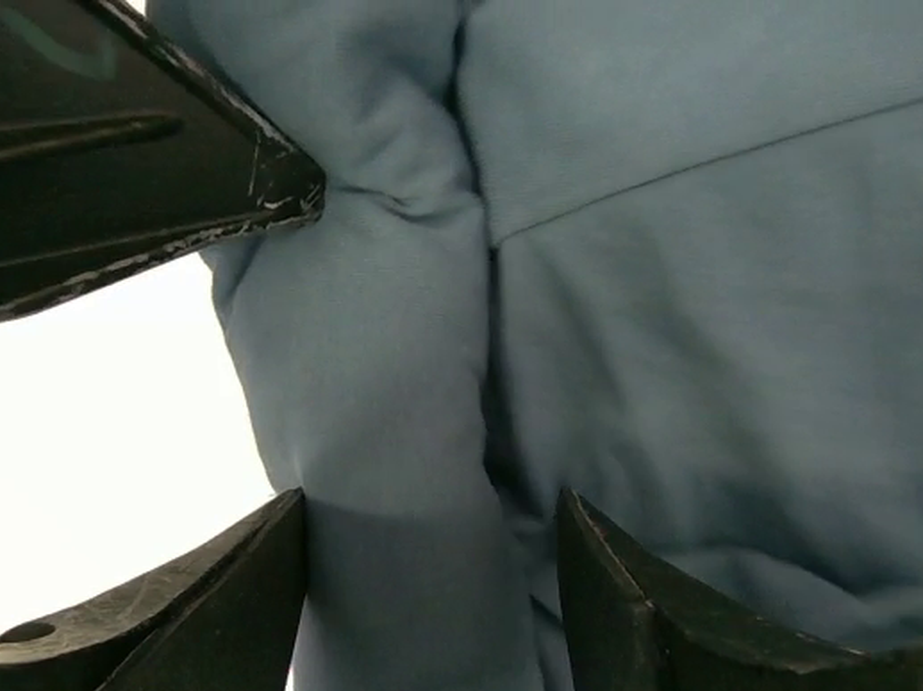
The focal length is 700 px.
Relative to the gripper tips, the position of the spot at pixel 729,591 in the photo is lower.
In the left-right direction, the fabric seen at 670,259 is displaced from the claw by 4.8 centimeters to the right.
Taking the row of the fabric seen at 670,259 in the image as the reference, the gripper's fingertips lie below it.
